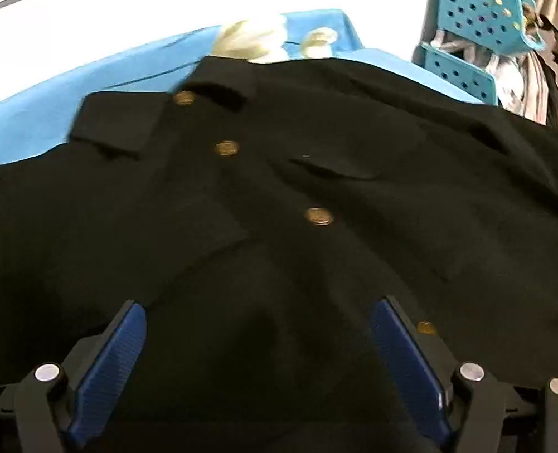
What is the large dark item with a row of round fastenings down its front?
A buttoned garment
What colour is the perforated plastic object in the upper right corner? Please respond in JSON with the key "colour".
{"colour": "teal"}
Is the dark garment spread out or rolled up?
Spread out
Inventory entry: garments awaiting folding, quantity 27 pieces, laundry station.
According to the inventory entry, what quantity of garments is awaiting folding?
The inventory entry lists 27 pieces awaiting folding.
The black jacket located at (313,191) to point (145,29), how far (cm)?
Estimated: 25.5 cm.
